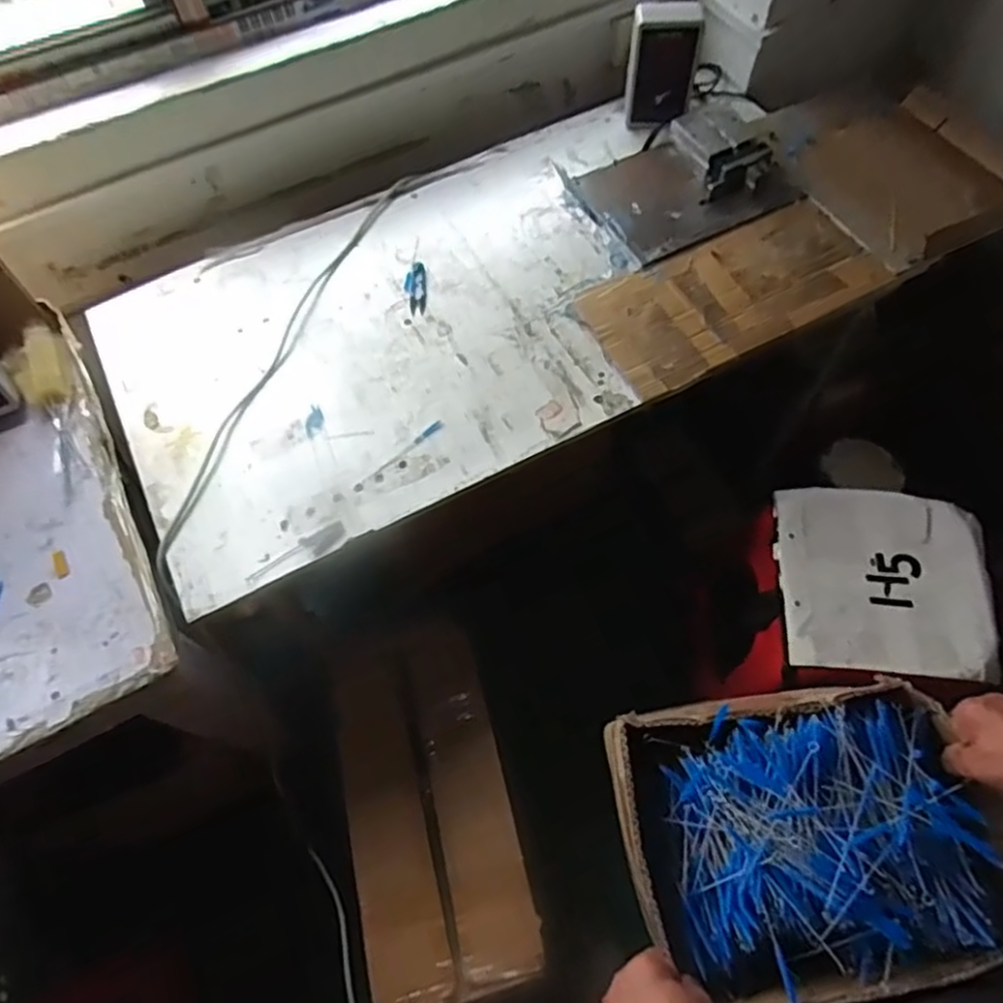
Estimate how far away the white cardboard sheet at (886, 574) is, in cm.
106.0
